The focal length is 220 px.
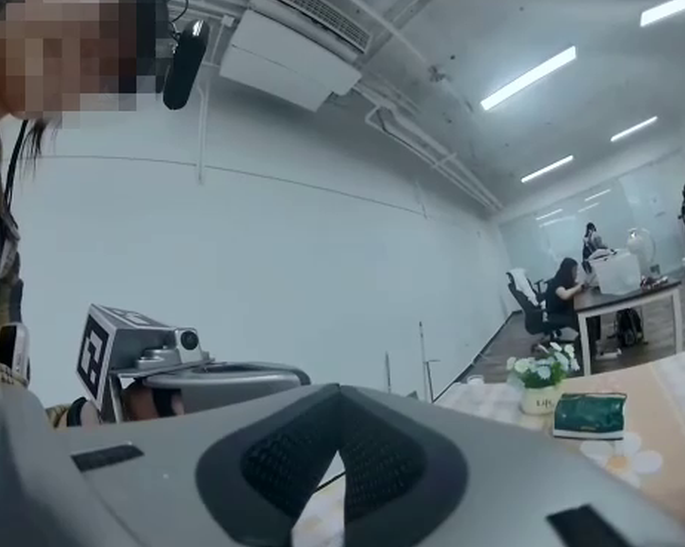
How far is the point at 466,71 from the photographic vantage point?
6.426 ft

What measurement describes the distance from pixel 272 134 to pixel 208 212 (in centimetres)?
88.4

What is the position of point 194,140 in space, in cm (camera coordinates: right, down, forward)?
(-92.3, -82.7, 110.8)

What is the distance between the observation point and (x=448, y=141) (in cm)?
335.5

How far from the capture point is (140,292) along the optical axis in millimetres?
810

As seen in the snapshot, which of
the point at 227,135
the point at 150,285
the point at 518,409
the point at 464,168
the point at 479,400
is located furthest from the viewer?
the point at 464,168

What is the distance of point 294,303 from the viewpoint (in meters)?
1.318

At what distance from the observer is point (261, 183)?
1.371 m

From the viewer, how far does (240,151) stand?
4.325 feet

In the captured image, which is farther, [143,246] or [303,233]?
[303,233]

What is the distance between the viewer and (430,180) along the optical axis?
10.557 feet

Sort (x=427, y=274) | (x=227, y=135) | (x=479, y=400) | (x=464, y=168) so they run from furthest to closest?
(x=464, y=168) → (x=427, y=274) → (x=227, y=135) → (x=479, y=400)

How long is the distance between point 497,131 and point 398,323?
157.98 inches

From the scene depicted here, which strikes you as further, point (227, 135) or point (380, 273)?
point (380, 273)

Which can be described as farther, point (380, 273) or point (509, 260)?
point (509, 260)

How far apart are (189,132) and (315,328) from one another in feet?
4.871

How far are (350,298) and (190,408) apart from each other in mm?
1506

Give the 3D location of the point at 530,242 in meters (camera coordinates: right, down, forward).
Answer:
(4.339, -0.684, 4.251)

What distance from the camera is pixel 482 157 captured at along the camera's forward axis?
392.1 centimetres

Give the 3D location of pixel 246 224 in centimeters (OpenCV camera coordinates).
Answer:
(-56.6, -28.7, 124.1)

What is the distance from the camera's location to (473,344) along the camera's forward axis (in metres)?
2.724

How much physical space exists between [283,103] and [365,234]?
1.435m

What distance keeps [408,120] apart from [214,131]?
1.721 meters
